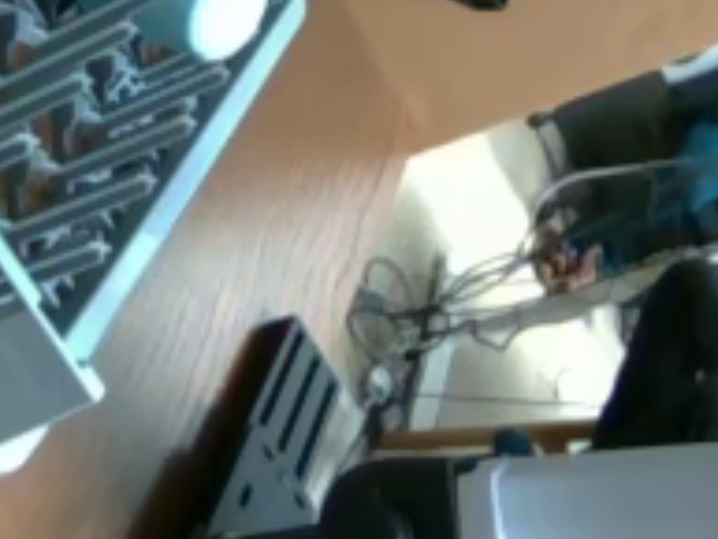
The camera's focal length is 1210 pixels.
Q: distance from camera to the point at (184,407)? Answer in a sentence.
A: The camera sees the point at (184,407) at a depth of 0.66 m.
Q: Say the depth of the point at (109,522). Tell me briefly.
A: The point at (109,522) is at a depth of 0.58 m.
Q: Which is at less depth: the point at (403,429) or the point at (619,135)? Answer in a sentence.
A: Comparing the point at (403,429) with the point at (619,135), the nearer to the camera is the point at (403,429).
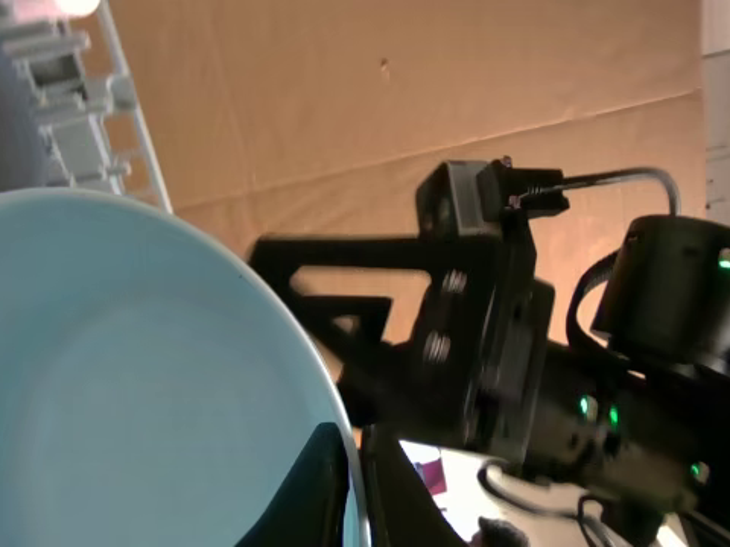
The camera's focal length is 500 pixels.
Q: distance from camera to the point at (99,328)? Answer in a sentence.
A: The camera sees the point at (99,328) at a depth of 0.12 m.
Q: Say the depth of the point at (174,85). Tell me briefly.
A: The point at (174,85) is at a depth of 0.60 m.
Q: Which is at less depth: the point at (561,394) or the point at (723,46)? Answer in a sentence.
A: Comparing the point at (561,394) with the point at (723,46), the nearer to the camera is the point at (561,394).
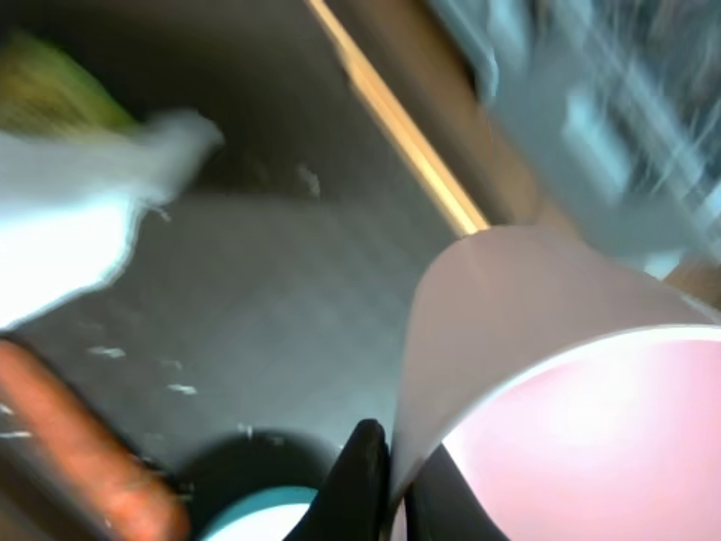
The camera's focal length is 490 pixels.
Q: distance from camera to the point at (436,50)? Answer in a sentence.
A: The camera sees the point at (436,50) at a depth of 0.31 m.
Q: Say the depth of the point at (191,194). Tell me briefly.
A: The point at (191,194) is at a depth of 0.27 m.
Q: Which is at less depth: the point at (12,72) or the point at (652,323)? Answer in a sentence.
A: Comparing the point at (12,72) with the point at (652,323), the nearer to the camera is the point at (652,323).
